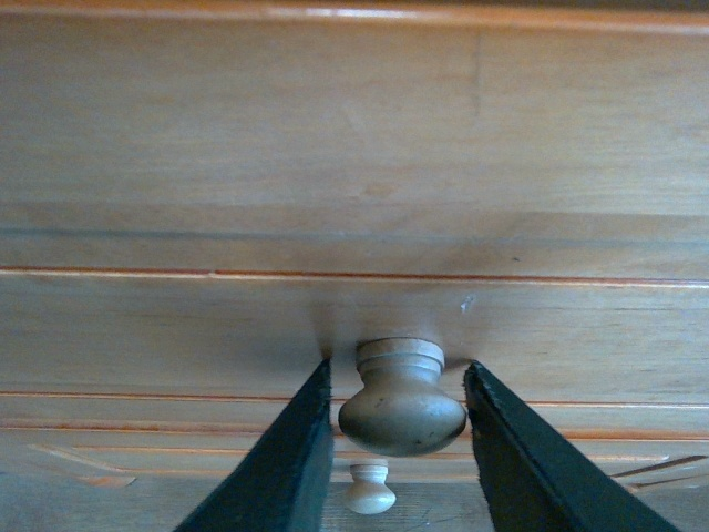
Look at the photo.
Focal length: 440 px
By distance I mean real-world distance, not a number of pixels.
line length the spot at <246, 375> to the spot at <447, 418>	4.9 cm
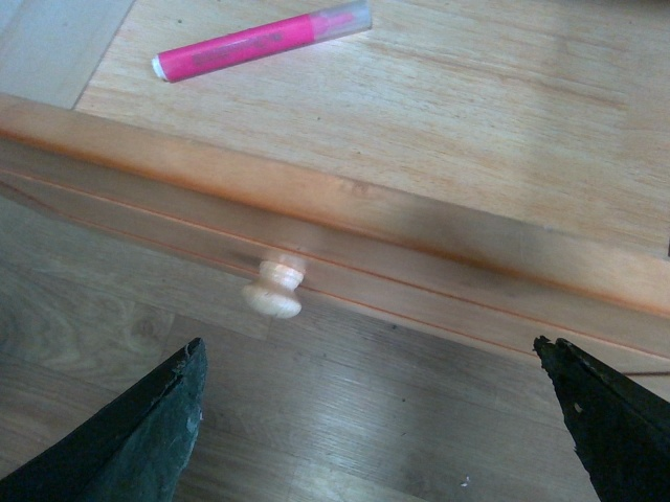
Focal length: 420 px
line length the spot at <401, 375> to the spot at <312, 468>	13.9 cm
